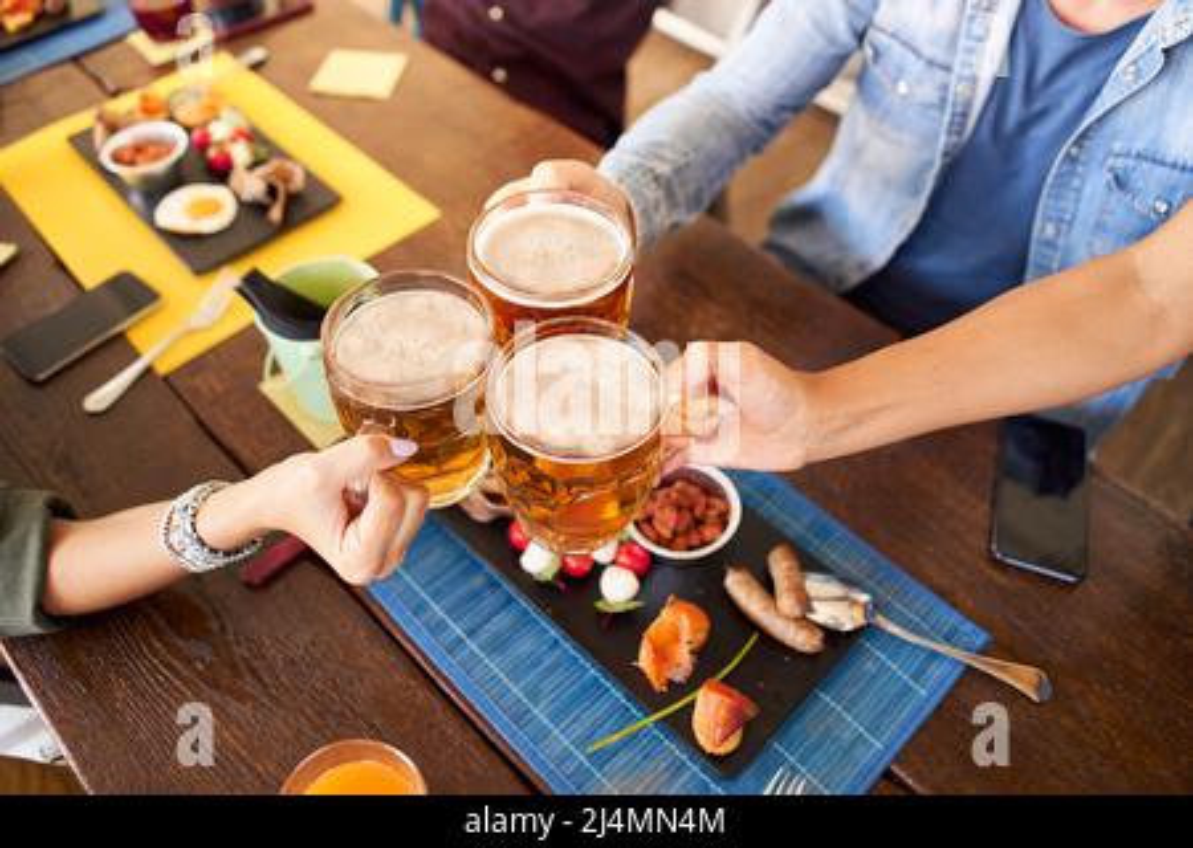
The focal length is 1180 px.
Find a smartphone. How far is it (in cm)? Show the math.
Position in the image: (1043, 499)
Opposite edges: (1035, 417), (1045, 576)
Apparent size = √((1045 - 1035)² + (576 - 417)²) = 159 px
True size ≈ 10.9 cm
Depth = focal length · true size / apparent size = 1180 · 10.9 / 159 = 80.9 cm
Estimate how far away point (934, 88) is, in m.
0.96
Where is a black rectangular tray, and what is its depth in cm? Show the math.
Position in the image: (701, 589)
Opposite edges: (441, 515), (817, 679)
Apparent size = √((817 - 441)² + (679 - 515)²) = 410 px
True size ≈ 25.9 cm
Depth = focal length · true size / apparent size = 1180 · 25.9 / 410 = 74.5 cm
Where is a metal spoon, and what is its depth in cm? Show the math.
Position in the image: (862, 613)
Opposite edges: (807, 586), (1051, 692)
Apparent size = √((1051 - 807)² + (692 - 586)²) = 266 px
True size ≈ 16.8 cm
Depth = focal length · true size / apparent size = 1180 · 16.8 / 266 = 74.5 cm
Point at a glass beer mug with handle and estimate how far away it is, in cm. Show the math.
Position in the image: (414, 374)
Opposite edges: (383, 276), (457, 502)
Apparent size = √((457 - 383)² + (502 - 276)²) = 238 px
True size ≈ 13.4 cm
Depth = focal length · true size / apparent size = 1180 · 13.4 / 238 = 66.4 cm
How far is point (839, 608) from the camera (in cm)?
74.5
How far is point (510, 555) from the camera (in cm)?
77.3
